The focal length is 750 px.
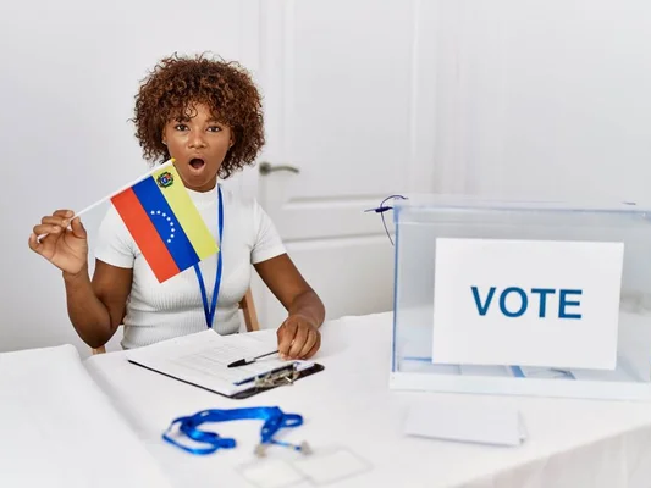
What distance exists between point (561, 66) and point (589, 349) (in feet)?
5.78

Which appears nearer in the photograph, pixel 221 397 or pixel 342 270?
pixel 221 397

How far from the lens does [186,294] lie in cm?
159

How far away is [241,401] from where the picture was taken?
105 cm

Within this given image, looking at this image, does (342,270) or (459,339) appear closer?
(459,339)

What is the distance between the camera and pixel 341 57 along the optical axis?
2842mm

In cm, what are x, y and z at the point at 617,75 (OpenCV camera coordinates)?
(94, -54, 242)

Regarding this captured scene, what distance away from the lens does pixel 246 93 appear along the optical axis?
1669mm

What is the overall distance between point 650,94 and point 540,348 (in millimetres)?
1537

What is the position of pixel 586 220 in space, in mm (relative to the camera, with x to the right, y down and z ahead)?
(376, -34, 1084)

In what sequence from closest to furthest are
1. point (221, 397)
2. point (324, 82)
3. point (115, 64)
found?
point (221, 397) < point (115, 64) < point (324, 82)

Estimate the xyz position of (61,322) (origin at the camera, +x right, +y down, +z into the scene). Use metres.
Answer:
(-0.82, 0.24, 2.33)

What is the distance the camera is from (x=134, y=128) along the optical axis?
2.37 meters

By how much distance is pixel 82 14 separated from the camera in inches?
88.5

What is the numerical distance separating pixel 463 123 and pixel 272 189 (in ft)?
2.83

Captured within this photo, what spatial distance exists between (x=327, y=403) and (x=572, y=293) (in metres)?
0.39

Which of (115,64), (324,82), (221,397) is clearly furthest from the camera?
(324,82)

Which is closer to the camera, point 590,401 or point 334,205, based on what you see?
point 590,401

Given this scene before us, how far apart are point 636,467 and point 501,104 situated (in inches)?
80.4

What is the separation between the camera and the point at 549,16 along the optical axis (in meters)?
2.65

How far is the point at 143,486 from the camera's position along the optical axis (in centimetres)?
76

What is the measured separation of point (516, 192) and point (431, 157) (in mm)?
463

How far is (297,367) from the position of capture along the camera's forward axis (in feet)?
3.91
